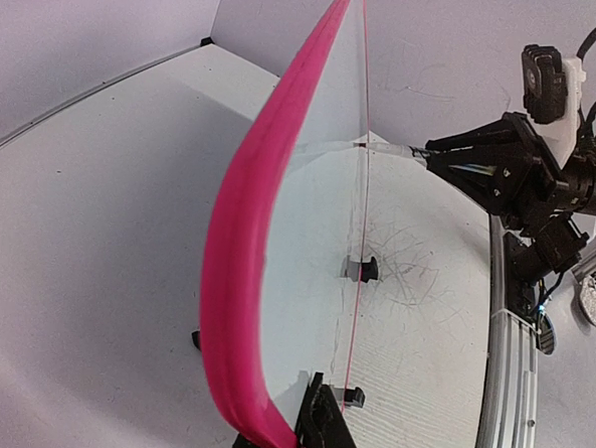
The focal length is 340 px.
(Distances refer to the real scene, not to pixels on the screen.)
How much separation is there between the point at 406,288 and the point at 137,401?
1.143 ft

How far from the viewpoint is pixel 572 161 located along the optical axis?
8.81 inches

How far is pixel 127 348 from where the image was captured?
0.265 m

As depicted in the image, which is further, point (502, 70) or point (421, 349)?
point (502, 70)

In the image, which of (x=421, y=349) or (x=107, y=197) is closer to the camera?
(x=107, y=197)

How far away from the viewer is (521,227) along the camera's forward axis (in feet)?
0.798

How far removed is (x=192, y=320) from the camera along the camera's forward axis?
0.307 metres

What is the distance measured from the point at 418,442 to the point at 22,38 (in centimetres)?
67.8

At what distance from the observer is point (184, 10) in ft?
1.831

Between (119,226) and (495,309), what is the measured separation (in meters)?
0.543

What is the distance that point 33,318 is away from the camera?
0.240m

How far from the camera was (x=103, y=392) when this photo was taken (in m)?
0.233

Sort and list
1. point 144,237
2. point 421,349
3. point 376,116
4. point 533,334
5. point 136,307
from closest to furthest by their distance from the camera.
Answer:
point 136,307
point 144,237
point 421,349
point 533,334
point 376,116

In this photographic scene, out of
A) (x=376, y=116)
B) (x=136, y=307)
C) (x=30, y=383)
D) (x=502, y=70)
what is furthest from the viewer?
(x=376, y=116)

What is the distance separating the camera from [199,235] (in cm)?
36.7

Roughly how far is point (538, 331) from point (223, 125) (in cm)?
62.5

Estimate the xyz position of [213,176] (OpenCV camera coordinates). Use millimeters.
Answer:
(-108, -61, 428)

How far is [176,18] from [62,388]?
633 mm

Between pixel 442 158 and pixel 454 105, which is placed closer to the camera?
pixel 442 158

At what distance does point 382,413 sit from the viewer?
31.6cm

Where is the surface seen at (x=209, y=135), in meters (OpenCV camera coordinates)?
(-0.129, -0.129, 0.476)

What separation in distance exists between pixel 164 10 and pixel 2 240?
480mm

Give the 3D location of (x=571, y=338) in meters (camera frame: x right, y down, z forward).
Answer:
(0.548, 0.229, 0.507)
